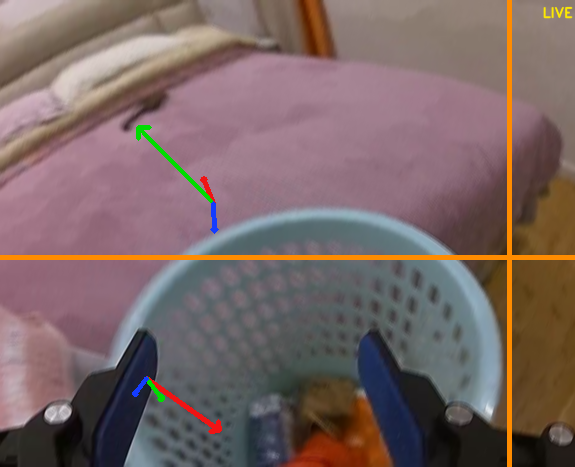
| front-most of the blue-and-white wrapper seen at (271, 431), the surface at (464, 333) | The surface at (464, 333). |
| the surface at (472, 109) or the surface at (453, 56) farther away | The surface at (453, 56). |
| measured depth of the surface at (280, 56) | 152.7 cm. |
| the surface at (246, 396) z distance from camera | 37.0 cm. |
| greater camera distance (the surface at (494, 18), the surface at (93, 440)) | The surface at (494, 18). |
